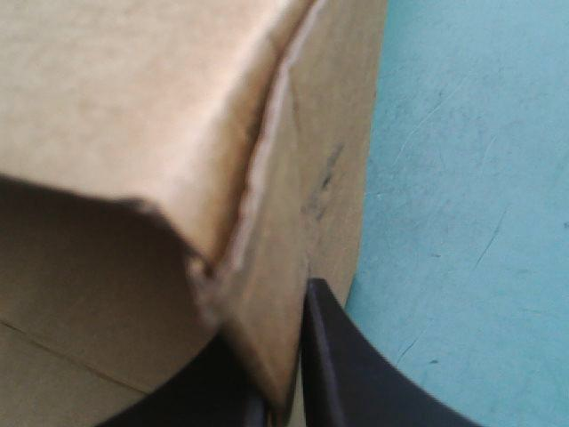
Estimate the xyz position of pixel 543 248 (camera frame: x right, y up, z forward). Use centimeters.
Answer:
(14.2, -3.0, 24.2)

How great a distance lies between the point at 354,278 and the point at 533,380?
0.10 meters

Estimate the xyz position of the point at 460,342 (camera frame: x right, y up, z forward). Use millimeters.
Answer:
(88, -75, 221)

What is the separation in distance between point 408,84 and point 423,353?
185mm

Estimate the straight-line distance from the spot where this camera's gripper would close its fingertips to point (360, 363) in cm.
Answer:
4.6

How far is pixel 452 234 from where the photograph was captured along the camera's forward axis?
25.2cm

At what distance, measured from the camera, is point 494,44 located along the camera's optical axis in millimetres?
326

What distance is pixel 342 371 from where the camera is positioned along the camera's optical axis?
7.5 centimetres

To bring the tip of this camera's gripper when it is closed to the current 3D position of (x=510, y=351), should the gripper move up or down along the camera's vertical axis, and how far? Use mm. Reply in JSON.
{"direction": "down", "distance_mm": 45}

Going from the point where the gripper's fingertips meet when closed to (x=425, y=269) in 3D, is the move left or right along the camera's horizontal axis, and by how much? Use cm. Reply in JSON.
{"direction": "right", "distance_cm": 7.7}

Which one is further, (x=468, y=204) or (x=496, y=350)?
(x=468, y=204)

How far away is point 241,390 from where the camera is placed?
0.224 feet

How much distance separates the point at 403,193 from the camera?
0.27 meters

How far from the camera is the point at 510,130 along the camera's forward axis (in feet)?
0.94

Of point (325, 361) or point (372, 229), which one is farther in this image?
point (372, 229)

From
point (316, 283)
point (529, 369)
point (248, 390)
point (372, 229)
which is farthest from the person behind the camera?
point (372, 229)

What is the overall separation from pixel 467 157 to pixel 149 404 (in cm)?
25.9

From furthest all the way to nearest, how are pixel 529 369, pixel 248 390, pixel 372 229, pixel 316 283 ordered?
1. pixel 372 229
2. pixel 529 369
3. pixel 316 283
4. pixel 248 390

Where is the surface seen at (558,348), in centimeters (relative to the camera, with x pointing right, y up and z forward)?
(13.4, -7.5, 21.5)

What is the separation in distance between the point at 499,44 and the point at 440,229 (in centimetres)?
16.3

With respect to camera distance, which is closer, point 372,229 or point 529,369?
point 529,369

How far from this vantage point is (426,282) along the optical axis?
23.9cm

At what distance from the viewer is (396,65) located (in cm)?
32.6

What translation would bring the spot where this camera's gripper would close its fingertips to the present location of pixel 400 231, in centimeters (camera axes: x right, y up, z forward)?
(6.7, 0.9, 13.4)

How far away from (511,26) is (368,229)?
0.20 meters

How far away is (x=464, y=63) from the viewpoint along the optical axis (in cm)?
32.0

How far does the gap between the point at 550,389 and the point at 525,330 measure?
0.03 m
